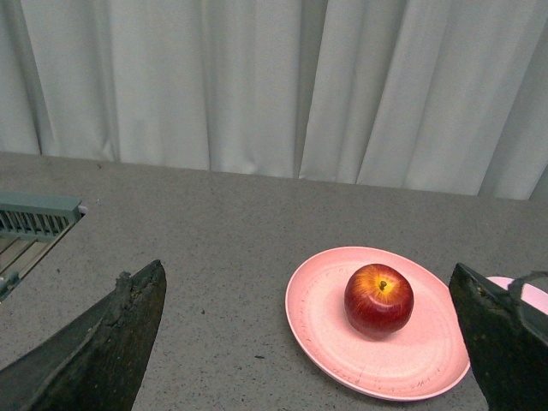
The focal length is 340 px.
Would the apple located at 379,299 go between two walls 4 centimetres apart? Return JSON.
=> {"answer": false}
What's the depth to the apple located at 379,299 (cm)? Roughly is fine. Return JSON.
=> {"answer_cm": 38}
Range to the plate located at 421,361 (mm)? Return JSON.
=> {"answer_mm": 391}
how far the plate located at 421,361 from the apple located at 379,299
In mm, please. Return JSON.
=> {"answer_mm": 91}
